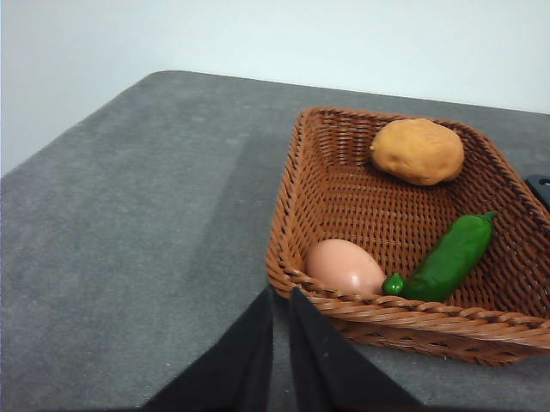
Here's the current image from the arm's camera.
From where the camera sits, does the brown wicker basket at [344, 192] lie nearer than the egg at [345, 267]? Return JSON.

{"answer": false}

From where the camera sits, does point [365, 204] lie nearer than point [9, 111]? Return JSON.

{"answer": true}

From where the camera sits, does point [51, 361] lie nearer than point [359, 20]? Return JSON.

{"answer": true}

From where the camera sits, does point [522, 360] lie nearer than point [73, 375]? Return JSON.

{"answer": false}

